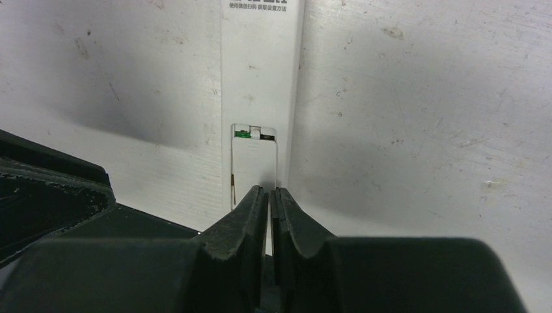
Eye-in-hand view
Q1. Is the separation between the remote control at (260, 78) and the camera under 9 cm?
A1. no

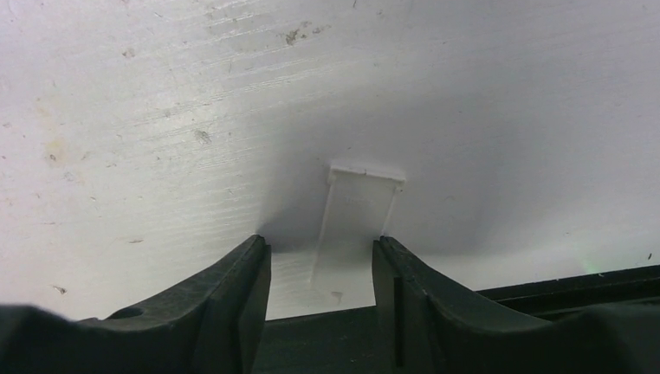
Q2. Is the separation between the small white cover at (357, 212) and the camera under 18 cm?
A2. yes

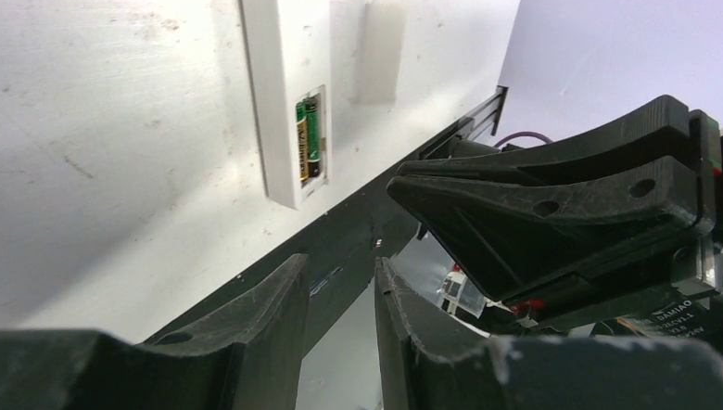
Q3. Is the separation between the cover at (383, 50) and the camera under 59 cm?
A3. yes

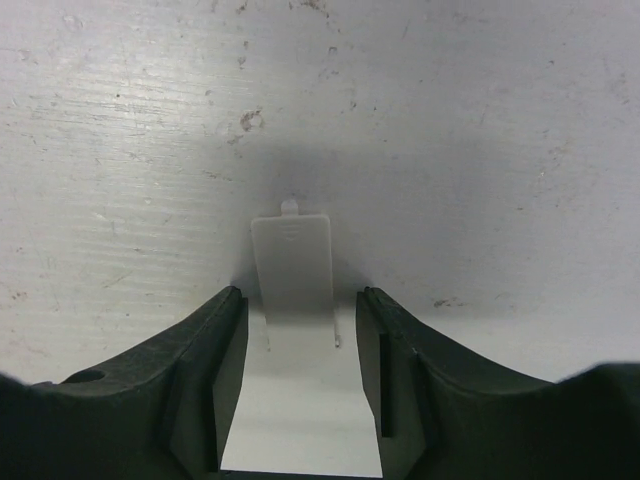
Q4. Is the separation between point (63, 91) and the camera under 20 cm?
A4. yes

